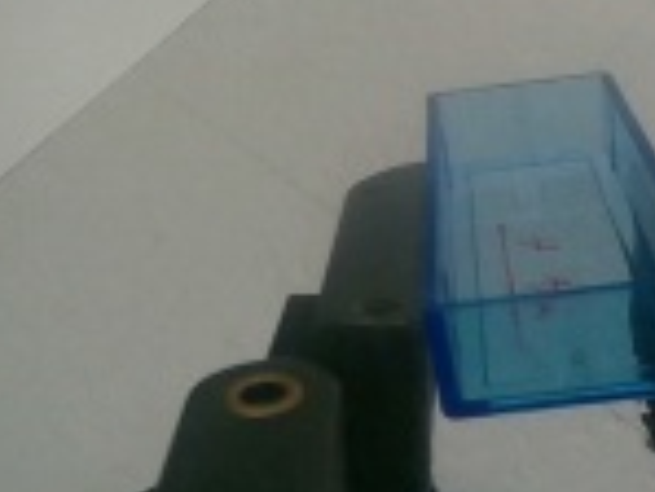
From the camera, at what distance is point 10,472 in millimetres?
208

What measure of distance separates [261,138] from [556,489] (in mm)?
110

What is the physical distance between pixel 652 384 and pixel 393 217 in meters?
0.031

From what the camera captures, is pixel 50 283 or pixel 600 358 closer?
pixel 600 358

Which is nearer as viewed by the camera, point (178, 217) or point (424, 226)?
point (424, 226)

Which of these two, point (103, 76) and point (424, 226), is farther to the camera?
point (103, 76)

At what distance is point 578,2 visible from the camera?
0.230 m

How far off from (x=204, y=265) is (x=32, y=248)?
0.045 meters

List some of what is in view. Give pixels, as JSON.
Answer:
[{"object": "see-through blue cap", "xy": [569, 239]}]

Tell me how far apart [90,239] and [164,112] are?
3.8 cm

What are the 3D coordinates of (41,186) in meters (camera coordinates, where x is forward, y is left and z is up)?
(0.247, 0.069, 0.015)

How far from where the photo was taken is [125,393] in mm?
210

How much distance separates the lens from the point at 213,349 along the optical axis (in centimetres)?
20.9

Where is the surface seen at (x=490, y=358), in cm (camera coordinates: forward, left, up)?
(8.0, -1.4, -0.9)

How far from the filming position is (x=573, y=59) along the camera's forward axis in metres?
0.222

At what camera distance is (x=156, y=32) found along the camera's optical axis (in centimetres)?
26.5

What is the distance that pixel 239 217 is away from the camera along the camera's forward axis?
8.84 inches

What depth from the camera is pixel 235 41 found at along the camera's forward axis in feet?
0.837
